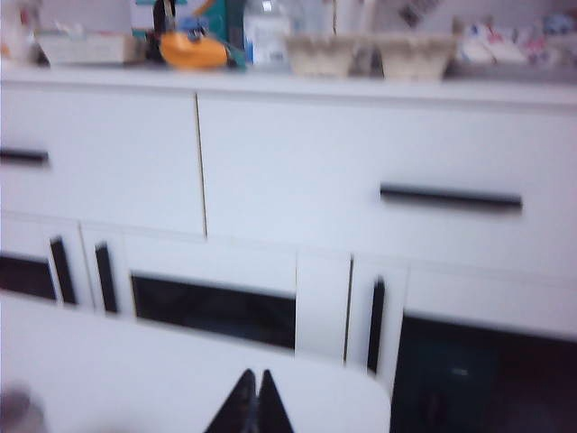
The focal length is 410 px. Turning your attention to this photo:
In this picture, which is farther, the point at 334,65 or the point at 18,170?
the point at 18,170

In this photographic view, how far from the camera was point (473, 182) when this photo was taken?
46.2 cm

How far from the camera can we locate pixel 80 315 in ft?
1.94

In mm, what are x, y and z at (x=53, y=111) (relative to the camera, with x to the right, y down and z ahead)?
(-318, -137, 546)

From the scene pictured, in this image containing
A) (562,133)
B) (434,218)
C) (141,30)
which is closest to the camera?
(562,133)

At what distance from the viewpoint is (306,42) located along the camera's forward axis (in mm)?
460

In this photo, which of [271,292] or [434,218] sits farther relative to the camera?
[271,292]

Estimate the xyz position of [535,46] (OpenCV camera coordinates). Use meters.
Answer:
(0.363, -0.254, 0.619)

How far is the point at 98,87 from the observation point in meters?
0.52

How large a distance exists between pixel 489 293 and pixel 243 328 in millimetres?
342

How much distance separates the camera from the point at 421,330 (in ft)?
1.83

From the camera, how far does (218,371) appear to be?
50.0cm

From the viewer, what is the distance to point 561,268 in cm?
47.5

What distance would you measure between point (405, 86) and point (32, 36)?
22.15 inches

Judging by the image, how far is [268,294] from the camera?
0.58 meters

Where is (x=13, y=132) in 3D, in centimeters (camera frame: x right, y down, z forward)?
(-39.0, -11.5, 57.2)

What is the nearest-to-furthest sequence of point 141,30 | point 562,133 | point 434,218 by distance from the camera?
point 562,133
point 434,218
point 141,30

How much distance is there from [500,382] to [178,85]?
1.887 ft

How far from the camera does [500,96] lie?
0.42 meters

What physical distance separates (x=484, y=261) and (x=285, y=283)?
25.4cm

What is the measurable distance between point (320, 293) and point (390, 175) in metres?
0.19

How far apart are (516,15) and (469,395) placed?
28.58 inches

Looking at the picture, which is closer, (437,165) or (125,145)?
(437,165)
